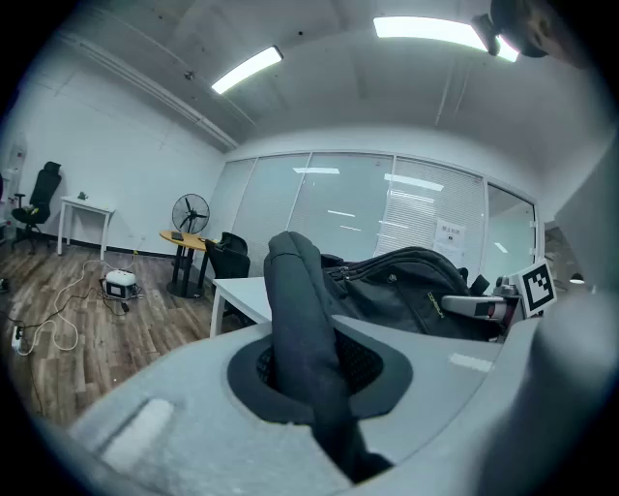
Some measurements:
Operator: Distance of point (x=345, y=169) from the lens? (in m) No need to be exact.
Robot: 1.6m
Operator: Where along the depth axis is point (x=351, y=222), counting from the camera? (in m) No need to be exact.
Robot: 1.5m
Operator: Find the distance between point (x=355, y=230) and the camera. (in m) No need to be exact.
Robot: 1.5m
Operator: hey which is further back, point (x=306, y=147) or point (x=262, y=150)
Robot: Point (x=262, y=150)
